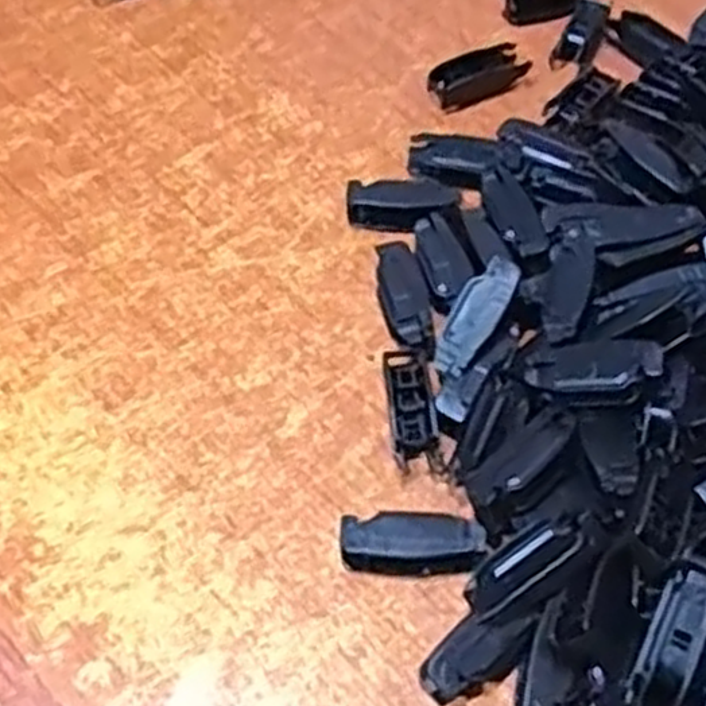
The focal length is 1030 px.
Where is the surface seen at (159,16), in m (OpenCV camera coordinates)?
(-0.098, -0.170, 0.519)

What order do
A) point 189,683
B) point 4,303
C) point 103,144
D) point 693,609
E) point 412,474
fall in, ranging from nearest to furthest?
point 693,609 → point 189,683 → point 412,474 → point 4,303 → point 103,144

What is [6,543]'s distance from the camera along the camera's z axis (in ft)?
1.210

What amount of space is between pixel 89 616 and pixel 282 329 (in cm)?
12.9

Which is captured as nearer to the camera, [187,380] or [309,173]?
[187,380]

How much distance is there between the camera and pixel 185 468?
1.259 ft

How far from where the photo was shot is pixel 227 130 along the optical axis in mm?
474

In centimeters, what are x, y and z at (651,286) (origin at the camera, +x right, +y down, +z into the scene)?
(11.1, -2.5, 38.0)

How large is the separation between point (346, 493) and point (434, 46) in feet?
0.796

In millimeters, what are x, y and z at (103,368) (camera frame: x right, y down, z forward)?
(-97, 6, 408)

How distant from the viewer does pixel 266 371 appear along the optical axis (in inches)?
15.95

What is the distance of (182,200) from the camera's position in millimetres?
454

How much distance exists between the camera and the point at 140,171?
0.463 m

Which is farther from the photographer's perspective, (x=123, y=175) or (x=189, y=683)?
(x=123, y=175)

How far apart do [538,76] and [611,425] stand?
21.1 centimetres

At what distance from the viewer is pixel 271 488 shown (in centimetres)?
37.9

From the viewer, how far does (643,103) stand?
1.521 ft

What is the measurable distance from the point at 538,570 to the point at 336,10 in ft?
1.037

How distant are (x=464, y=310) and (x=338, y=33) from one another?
0.198 metres

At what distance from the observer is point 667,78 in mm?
469

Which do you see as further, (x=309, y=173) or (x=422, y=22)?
(x=422, y=22)

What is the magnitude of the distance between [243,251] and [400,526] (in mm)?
147

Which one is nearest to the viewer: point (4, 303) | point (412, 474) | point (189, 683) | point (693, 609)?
point (693, 609)
